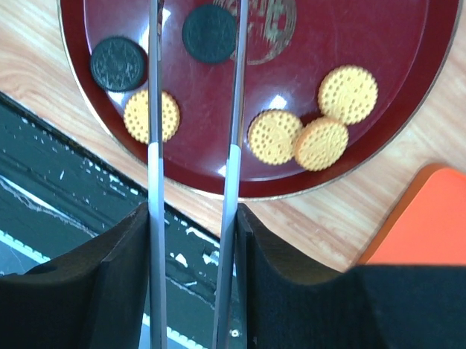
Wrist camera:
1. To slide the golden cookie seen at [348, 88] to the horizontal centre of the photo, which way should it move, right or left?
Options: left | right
left
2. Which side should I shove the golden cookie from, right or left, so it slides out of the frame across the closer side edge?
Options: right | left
left
